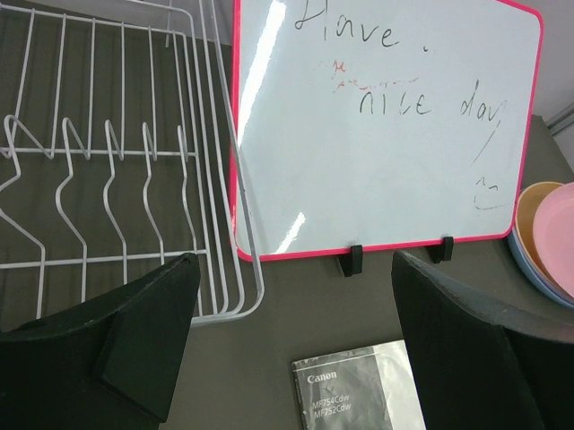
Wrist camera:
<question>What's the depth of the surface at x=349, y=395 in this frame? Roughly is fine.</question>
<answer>33 cm</answer>
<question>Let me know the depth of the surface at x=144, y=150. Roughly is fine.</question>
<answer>37 cm</answer>
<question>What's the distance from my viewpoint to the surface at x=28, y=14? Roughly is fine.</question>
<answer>40 cm</answer>
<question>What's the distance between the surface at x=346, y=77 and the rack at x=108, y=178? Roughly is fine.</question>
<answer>26 cm</answer>
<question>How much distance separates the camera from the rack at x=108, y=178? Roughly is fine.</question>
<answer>35 cm</answer>
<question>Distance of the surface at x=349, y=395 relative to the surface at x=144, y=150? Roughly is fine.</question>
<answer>32 cm</answer>
